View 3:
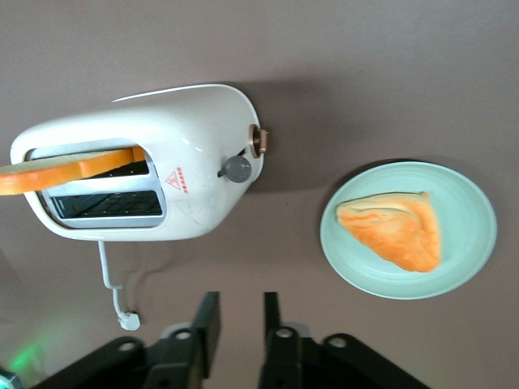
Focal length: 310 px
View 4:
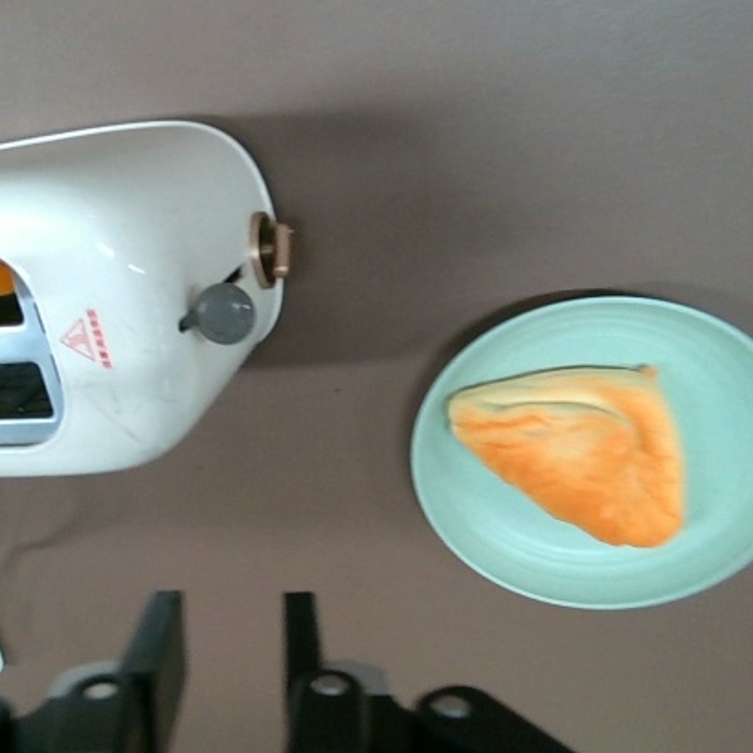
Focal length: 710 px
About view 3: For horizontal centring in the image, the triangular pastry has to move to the left.
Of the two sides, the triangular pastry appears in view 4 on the right.
